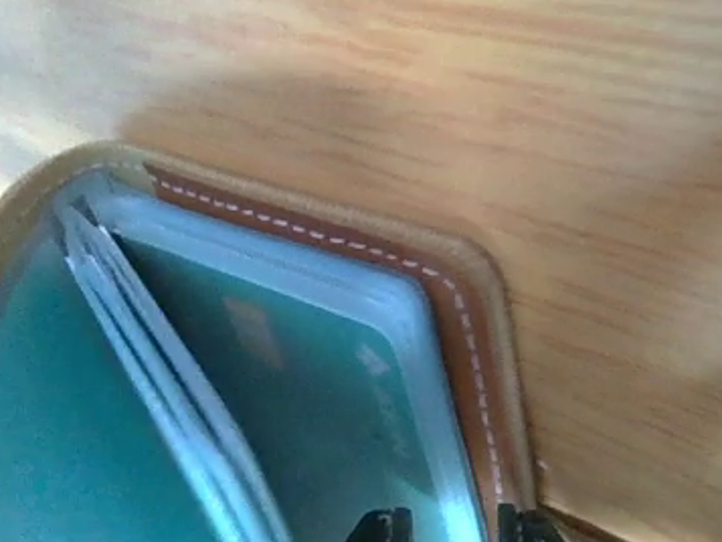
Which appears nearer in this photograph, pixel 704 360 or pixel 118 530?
pixel 704 360

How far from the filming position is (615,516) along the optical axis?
9.0 cm

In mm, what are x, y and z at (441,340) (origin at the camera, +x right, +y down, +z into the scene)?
(9, 7, 85)

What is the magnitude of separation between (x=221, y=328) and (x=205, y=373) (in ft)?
0.048

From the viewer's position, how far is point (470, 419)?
0.295ft

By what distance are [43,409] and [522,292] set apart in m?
0.068

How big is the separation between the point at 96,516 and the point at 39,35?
0.069 metres

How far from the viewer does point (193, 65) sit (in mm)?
95

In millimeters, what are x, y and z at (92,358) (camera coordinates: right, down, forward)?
(-38, 12, 117)

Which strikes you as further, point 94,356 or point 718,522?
point 94,356

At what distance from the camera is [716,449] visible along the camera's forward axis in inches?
2.82

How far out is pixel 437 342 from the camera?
85mm

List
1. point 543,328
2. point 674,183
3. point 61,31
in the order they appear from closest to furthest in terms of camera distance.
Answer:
point 674,183 → point 543,328 → point 61,31

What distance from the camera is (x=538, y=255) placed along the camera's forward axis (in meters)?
0.073

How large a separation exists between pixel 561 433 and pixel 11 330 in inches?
2.73

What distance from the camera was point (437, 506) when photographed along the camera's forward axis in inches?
3.99

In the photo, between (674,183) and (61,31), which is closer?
(674,183)

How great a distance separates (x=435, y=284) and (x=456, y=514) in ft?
0.115

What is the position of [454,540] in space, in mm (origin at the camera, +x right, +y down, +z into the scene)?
(12, 36, 104)

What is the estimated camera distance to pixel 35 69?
12.6cm

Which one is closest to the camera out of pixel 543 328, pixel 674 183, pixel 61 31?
pixel 674 183

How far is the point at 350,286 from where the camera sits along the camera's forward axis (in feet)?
0.283
